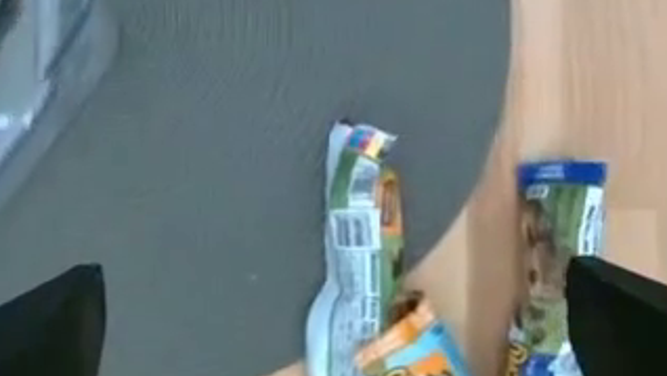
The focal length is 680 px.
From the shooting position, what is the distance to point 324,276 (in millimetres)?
331

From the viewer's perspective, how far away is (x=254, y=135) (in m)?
0.322

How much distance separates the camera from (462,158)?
33.6cm

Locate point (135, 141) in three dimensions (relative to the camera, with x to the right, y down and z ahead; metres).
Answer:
(-0.094, -0.022, 0.315)

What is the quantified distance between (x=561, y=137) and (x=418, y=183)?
7.4 centimetres

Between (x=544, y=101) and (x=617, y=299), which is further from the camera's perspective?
(x=544, y=101)

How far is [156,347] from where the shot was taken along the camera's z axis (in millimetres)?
323

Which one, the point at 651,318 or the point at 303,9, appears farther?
the point at 303,9

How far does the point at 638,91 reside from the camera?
347mm

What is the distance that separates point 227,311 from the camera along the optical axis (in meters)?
0.326

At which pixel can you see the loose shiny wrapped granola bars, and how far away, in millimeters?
(357, 282), 308 millimeters

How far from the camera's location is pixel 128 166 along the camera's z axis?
0.315 meters

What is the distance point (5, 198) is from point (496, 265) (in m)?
0.239

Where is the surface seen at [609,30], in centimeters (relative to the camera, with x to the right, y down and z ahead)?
(13.4, -7.7, 34.2)

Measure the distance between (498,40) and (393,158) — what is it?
0.076 m

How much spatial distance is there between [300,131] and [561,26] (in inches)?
5.38

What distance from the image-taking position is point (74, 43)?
1.011 ft

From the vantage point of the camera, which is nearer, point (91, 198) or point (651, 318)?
point (651, 318)
